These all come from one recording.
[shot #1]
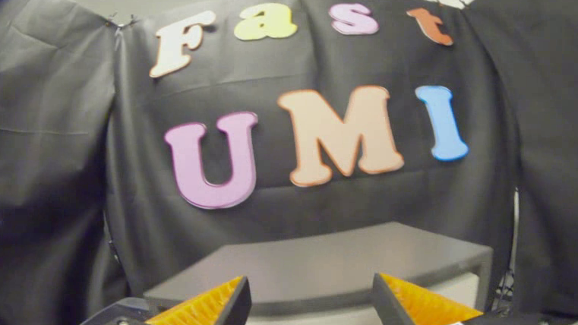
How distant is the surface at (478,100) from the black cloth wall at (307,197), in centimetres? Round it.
75 cm

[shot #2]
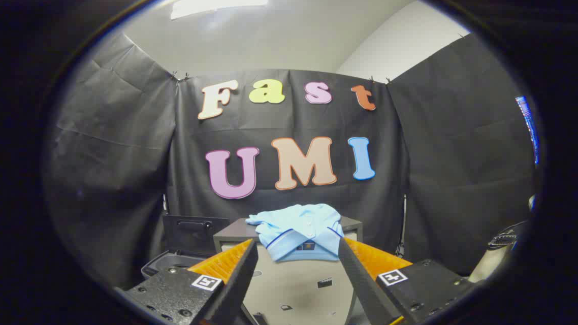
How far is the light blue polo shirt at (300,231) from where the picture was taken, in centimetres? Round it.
33 cm

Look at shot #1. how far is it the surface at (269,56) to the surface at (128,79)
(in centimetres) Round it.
54 cm

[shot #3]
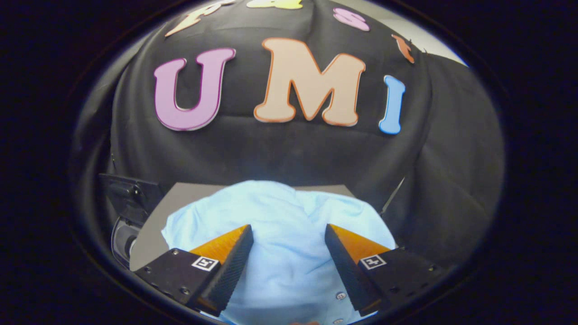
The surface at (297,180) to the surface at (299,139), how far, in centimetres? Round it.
16 cm

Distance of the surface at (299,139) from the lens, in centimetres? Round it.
43 cm

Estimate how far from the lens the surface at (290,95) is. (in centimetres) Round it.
35 cm

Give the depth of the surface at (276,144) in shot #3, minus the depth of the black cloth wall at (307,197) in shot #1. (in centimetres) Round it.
-23 cm

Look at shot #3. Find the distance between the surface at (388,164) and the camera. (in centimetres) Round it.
58 cm

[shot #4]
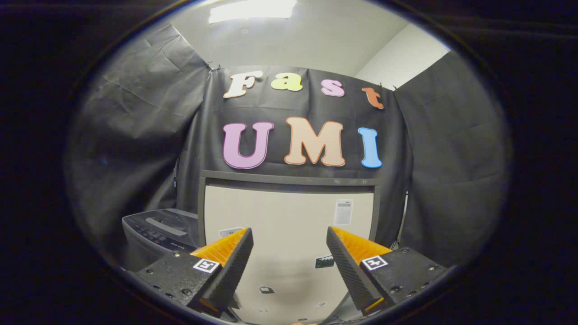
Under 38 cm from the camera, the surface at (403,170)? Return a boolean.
false

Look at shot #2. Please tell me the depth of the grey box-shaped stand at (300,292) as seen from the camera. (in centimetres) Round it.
30 cm

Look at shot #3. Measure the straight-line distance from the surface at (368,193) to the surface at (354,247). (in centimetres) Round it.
65 cm

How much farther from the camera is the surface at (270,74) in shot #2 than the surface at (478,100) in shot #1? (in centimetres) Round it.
28 cm

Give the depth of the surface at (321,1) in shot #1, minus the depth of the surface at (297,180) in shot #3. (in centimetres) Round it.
27 cm

